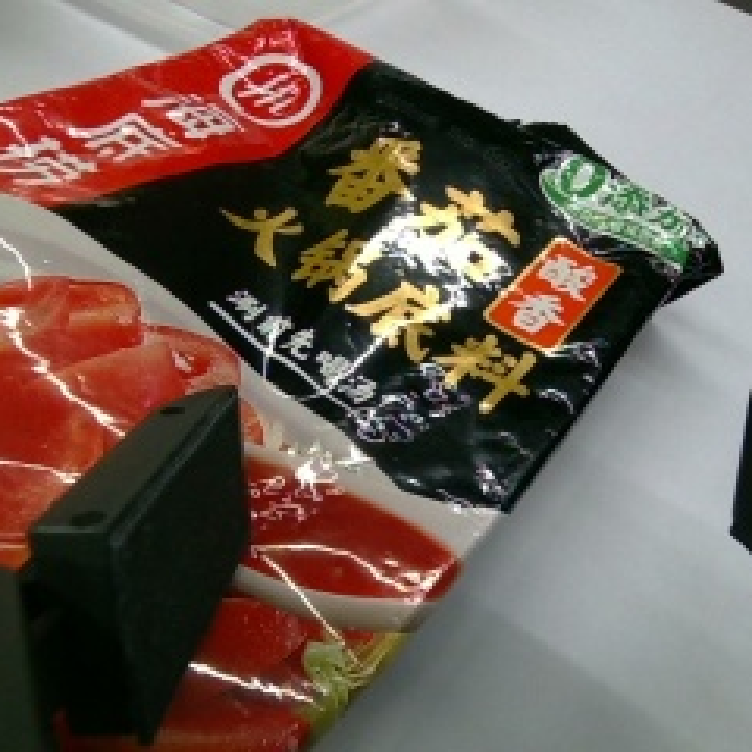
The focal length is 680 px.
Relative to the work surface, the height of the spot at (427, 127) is 33 millimeters.
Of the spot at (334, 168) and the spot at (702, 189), the spot at (334, 168) is higher.
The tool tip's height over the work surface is 34 millimeters.
